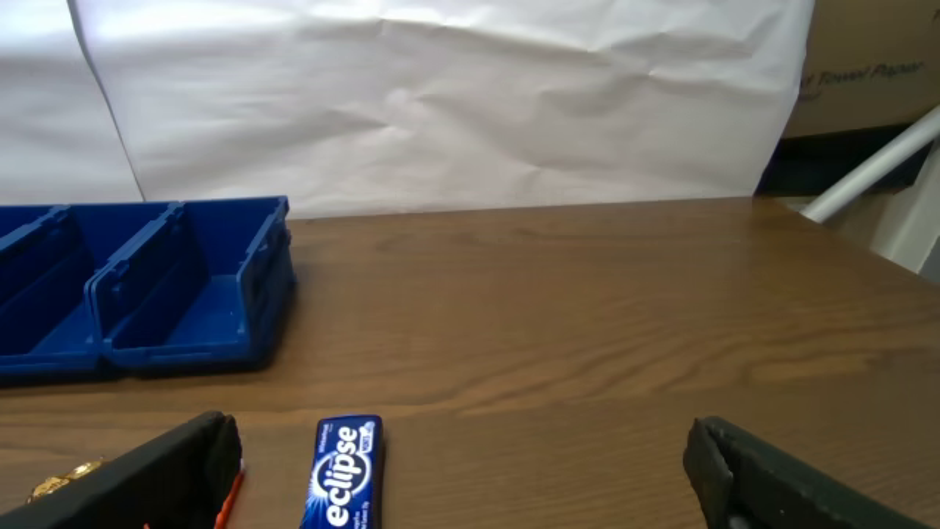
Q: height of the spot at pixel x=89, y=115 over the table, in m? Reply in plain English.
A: Its height is 0.137 m.
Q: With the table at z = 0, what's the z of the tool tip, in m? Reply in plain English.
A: The drop is 0.173 m.
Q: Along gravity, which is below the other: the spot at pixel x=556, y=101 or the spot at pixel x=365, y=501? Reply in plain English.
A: The spot at pixel x=365, y=501 is lower.
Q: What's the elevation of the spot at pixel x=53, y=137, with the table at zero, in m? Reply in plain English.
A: Its height is 0.115 m.
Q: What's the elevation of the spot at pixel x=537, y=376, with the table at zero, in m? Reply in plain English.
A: Its height is 0.000 m.
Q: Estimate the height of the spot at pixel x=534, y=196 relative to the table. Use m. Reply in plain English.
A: It's 0.016 m up.
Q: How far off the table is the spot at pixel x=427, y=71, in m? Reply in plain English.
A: It's 0.174 m up.
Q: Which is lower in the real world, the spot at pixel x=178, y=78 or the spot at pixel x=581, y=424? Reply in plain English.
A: It's the spot at pixel x=581, y=424.
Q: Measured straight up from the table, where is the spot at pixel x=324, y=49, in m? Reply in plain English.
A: Its height is 0.199 m.
